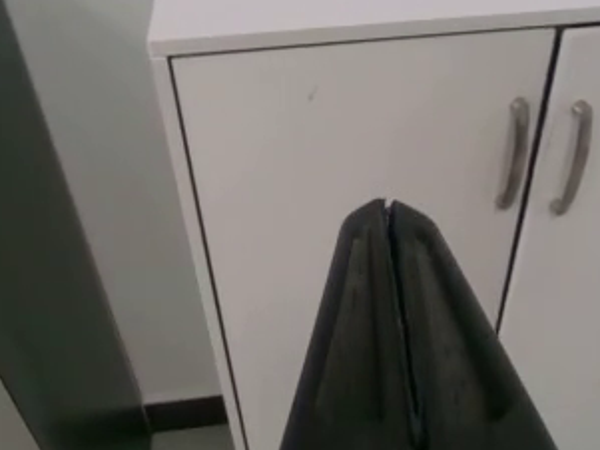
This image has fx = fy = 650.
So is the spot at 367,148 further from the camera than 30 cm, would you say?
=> Yep
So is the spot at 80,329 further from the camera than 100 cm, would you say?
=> Nope
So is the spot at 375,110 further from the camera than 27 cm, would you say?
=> Yep
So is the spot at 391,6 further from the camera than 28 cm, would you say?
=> Yep
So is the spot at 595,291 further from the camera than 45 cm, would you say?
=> Yep
